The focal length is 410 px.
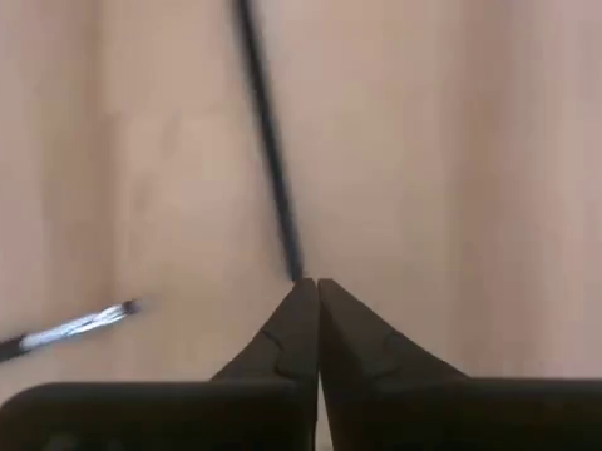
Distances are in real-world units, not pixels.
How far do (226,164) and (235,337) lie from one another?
0.055 m

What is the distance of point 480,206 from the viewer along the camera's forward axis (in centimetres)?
13.5

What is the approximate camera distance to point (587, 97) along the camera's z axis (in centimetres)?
13.8

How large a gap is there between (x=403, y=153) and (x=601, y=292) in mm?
81

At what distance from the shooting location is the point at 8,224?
121 mm

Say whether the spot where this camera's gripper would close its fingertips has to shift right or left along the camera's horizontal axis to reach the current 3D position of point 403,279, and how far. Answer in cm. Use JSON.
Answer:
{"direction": "right", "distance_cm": 2.8}

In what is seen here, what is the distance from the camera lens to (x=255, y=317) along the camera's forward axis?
128 millimetres

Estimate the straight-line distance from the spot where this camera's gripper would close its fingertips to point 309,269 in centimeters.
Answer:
2.1

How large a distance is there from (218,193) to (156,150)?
24mm

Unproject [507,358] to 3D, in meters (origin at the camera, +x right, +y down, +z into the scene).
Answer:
(0.067, 0.044, 0.135)

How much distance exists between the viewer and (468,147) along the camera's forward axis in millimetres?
134

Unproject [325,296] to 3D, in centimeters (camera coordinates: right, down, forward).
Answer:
(0.5, 1.6, 9.4)

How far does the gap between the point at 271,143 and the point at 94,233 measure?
0.204 feet

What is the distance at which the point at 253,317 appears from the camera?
5.02 inches

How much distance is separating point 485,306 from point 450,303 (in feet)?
0.039

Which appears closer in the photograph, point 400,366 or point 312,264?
point 400,366

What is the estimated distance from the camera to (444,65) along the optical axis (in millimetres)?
133

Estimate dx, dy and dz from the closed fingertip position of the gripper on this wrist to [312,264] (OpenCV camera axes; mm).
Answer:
(-1, -7, 20)

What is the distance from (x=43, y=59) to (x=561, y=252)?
17.7 cm

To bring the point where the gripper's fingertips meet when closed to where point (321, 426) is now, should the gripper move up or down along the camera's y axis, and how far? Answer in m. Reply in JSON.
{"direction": "down", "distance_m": 0.045}

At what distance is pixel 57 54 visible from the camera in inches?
4.81

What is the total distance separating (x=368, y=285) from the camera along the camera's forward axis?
0.131 metres

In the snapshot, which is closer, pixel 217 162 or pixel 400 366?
pixel 400 366

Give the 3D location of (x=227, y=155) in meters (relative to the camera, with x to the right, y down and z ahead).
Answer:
(-0.023, -0.022, 0.127)
